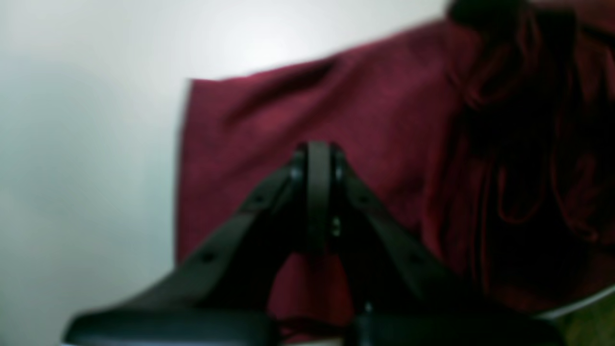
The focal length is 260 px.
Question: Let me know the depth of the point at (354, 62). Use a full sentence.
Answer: Looking through the camera, the point at (354, 62) is about 16.9cm away.

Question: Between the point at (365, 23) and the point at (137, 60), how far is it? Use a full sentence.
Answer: The Euclidean distance from the point at (137, 60) to the point at (365, 23) measures 16.4cm.

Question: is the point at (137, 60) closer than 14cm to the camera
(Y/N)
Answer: N

